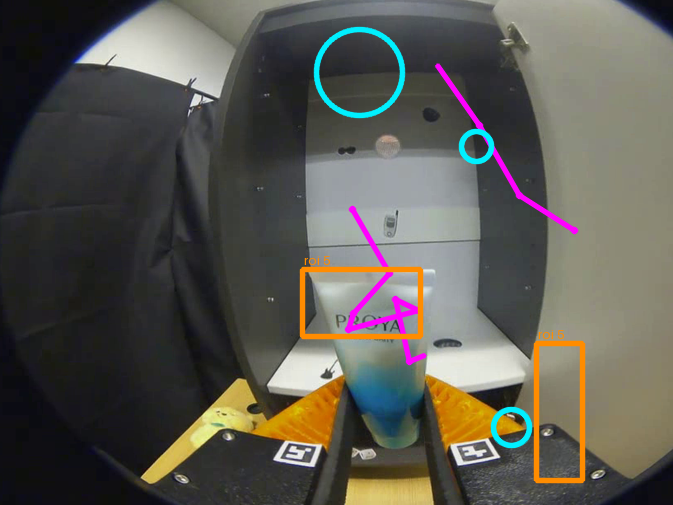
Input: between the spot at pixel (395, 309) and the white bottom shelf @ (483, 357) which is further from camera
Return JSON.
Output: {"result": "white bottom shelf @ (483, 357)"}
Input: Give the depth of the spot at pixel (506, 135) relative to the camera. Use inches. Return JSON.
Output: {"result_in": 11.9}
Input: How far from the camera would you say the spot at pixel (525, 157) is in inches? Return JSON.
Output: {"result_in": 10.1}
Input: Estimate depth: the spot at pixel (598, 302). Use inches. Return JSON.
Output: {"result_in": 5.6}
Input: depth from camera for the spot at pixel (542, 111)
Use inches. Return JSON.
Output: {"result_in": 7.5}
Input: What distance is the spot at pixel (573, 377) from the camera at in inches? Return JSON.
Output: {"result_in": 6.1}
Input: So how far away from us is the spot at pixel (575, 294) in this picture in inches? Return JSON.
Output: {"result_in": 6.9}
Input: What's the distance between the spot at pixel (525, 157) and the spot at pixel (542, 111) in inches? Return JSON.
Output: {"result_in": 3.2}
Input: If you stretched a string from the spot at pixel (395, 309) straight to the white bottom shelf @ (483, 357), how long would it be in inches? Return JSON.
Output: {"result_in": 11.7}
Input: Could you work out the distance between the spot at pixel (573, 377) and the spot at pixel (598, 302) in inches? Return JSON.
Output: {"result_in": 3.7}
